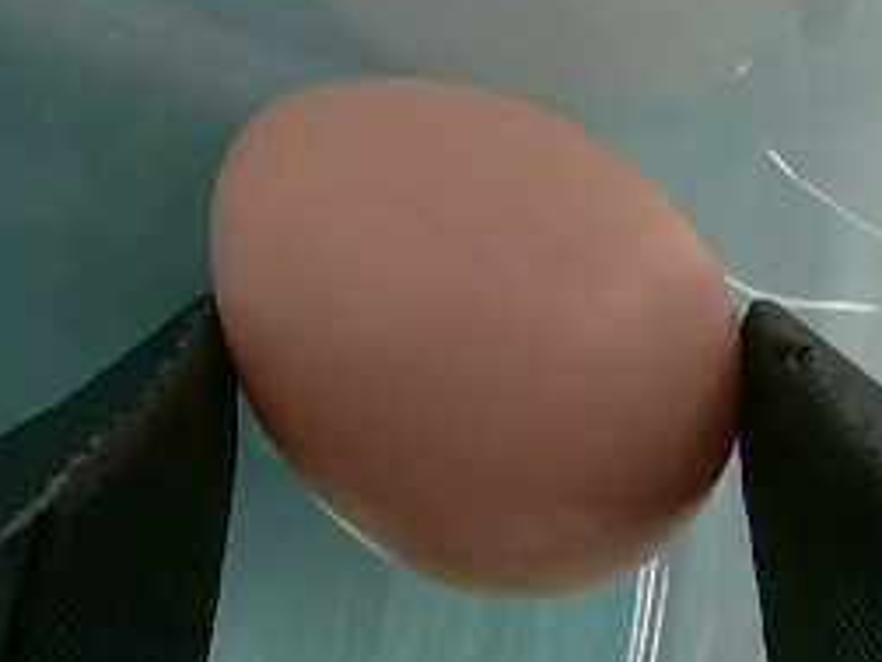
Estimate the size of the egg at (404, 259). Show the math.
Actual size ≈ 5.7 cm
Edge pixels: (259, 114), (675, 530)
Size in the image = sqrt((675 - 259)^2 + (530 - 114)^2) = 588 px
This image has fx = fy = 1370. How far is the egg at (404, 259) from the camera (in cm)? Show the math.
Distance from the camera = focal length * actual size / size in the image = 1370 * 5.7 / 588 = 13.3 cm
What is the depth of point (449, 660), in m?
0.169
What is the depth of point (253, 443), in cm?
15.3
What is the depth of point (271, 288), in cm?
12.8
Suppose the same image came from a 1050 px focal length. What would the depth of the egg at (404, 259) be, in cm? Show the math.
Distance from the camera = focal length * actual size / size in the image = 1050 * 5.7 / 588 = 10.2 cm
